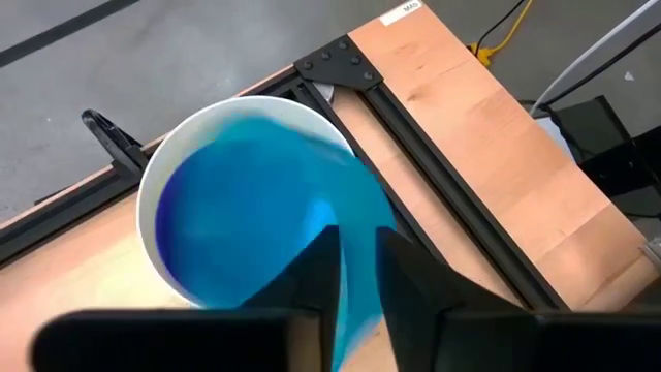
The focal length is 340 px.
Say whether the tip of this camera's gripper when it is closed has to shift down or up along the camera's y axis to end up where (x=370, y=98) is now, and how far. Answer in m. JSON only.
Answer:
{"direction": "up", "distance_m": 0.097}

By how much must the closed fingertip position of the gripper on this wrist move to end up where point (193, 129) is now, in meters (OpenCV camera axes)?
(-0.111, -0.060, 0.141)

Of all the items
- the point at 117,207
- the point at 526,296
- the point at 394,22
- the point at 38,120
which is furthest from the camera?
the point at 38,120

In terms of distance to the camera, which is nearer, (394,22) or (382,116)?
(382,116)

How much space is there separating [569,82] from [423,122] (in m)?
0.305

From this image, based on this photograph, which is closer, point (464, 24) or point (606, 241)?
point (606, 241)

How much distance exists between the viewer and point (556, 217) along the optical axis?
283mm

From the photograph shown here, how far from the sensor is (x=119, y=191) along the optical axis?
28.6cm

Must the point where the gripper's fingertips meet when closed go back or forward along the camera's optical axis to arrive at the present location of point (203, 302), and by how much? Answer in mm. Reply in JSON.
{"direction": "forward", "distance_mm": 103}

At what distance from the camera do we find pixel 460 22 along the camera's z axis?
1.327m

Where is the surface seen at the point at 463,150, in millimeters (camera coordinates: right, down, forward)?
(121, -32, 303)

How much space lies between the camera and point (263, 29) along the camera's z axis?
1356 mm

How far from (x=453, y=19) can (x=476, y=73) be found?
1.194 m

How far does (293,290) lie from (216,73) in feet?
4.542

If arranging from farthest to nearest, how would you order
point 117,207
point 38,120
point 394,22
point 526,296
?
point 38,120 → point 394,22 → point 117,207 → point 526,296

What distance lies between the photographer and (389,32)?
348 mm

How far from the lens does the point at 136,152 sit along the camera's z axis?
28.2 cm

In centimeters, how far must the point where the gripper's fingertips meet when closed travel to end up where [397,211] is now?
17.4

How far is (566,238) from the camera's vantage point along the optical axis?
10.90 inches

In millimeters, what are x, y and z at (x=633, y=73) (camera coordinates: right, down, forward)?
(1144, -417, 1250)

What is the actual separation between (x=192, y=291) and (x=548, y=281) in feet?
0.871

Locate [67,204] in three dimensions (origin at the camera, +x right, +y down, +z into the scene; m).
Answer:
(-0.219, 0.016, 0.279)

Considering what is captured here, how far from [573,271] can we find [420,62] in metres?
0.229

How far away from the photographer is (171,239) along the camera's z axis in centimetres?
22.5

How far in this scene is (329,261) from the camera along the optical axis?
0.257ft

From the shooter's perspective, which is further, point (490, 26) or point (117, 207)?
point (490, 26)

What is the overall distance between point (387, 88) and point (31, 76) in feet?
5.267
